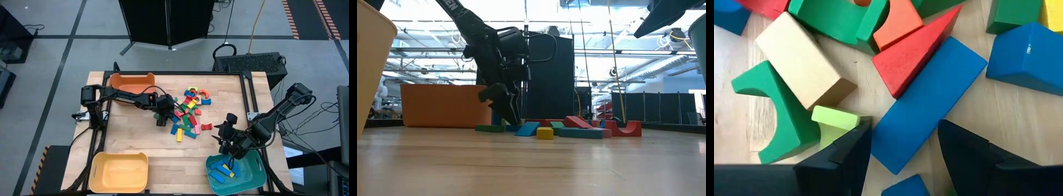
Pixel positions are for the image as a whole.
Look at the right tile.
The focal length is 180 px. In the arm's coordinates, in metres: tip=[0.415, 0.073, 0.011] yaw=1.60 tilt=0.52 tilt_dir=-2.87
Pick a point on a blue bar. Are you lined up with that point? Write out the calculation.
Blue bar: pixel (924, 109)
Going straight down, the gripper lands at: (906, 130)
Error right in the picture ≈ 0.011 m
Error up in the picture ≈ 0.013 m
Picture right, in the arm's axes = (cos(yaw), sin(yaw)) = (cos(1.60), sin(1.60)) = (-0.029, 1.000)
Picture up, in the arm's axes = (-sin(yaw), cos(yaw)) = (-1.000, -0.029)
Move = error right × picture right + error up × picture up = 0.011 × (-0.029, 1.000) + 0.013 × (-1.000, -0.029) = (-0.013, 0.011) m
Goal = tip + move = (0.415, 0.073) + (-0.013, 0.011) = (0.402, 0.084) m
Length of the move = √((-0.013)² + 0.011²) = 0.017 m
Lined up (within 0.02 m)? 0.017 < 0.02, so yes
